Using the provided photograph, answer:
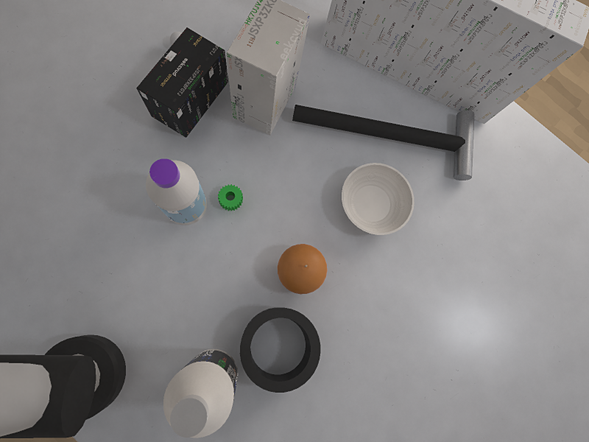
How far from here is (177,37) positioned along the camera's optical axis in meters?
0.577

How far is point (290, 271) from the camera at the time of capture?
48.6 centimetres

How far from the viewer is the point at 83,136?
0.553 meters

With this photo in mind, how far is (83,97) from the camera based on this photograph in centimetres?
56.6

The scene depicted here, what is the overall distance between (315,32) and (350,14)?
100 millimetres

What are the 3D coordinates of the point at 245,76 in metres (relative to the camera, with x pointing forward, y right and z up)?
(0.464, -0.060, 0.177)

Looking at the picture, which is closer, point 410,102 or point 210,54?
point 210,54

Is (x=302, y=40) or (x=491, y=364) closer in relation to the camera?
(x=302, y=40)

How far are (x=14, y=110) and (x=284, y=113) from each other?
1.300 ft

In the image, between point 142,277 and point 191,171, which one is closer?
point 191,171

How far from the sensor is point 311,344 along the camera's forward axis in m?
0.478

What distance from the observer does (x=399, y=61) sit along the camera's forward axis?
23.22 inches

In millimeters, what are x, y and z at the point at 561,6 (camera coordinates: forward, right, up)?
(452, 320, 257)

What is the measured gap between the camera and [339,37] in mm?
600

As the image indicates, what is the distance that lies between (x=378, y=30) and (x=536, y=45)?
207 mm

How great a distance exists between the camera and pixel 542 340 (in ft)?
1.844

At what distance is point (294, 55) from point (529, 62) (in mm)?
306
